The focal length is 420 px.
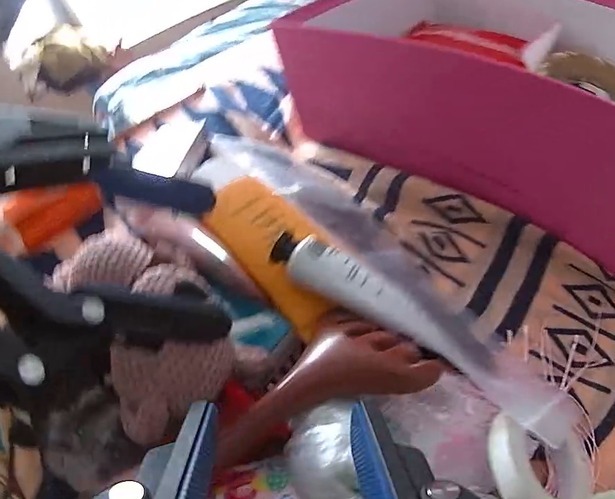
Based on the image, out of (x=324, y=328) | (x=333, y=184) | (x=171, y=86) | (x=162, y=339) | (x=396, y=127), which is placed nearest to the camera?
(x=162, y=339)

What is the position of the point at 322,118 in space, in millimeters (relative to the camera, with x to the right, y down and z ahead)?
(12, -101, 315)

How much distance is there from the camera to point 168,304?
5.11 inches

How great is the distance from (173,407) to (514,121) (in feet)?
0.68

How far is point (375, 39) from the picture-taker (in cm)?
22.0

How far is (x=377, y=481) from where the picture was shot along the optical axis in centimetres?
8.0

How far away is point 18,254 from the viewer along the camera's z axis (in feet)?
1.06

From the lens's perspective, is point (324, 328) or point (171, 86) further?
point (171, 86)

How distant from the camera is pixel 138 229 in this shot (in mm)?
276

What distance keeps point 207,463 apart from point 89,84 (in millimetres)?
2209

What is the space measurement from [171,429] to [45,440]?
6.5 cm

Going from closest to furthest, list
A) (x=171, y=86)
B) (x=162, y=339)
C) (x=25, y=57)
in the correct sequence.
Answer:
(x=162, y=339), (x=171, y=86), (x=25, y=57)

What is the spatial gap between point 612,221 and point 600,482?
12.6 cm

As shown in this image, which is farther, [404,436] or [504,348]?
[504,348]

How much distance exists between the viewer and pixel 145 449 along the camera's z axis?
0.15 metres

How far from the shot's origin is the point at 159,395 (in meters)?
0.15

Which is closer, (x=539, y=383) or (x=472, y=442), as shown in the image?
(x=472, y=442)

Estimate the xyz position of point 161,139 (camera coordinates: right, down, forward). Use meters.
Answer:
(-0.122, -0.096, 0.338)

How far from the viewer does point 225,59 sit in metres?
0.54

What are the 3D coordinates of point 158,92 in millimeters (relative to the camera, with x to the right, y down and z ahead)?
(-190, -211, 505)

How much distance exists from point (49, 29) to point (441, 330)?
2469 millimetres

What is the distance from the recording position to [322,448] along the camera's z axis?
132 millimetres
